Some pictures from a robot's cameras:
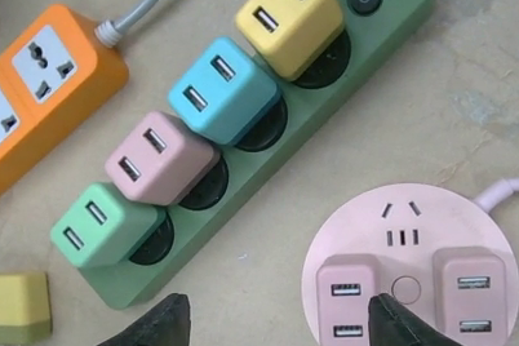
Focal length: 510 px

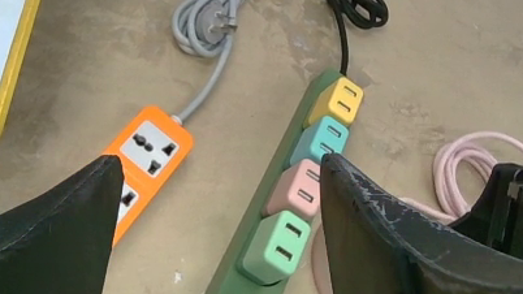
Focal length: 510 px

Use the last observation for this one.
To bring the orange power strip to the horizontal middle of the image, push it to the right.
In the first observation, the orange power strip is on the left.
